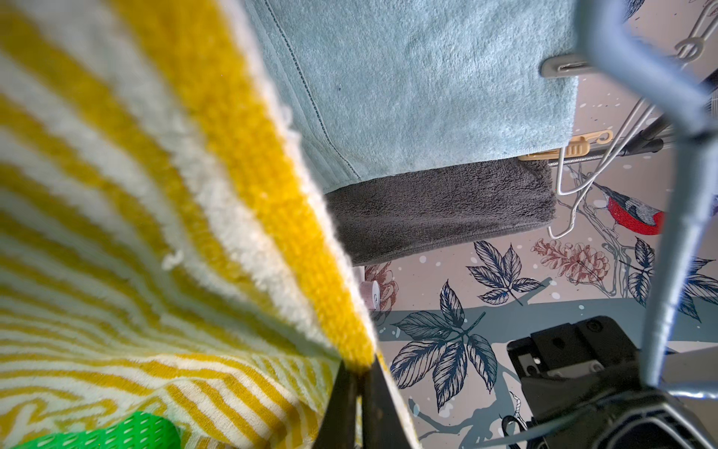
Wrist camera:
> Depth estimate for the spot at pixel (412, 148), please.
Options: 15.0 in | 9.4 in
9.4 in
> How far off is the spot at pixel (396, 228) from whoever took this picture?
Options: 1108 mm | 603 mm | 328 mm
328 mm
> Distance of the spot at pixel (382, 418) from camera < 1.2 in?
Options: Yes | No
No
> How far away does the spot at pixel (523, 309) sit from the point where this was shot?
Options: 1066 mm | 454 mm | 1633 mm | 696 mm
696 mm
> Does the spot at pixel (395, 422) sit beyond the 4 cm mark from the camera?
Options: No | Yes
Yes
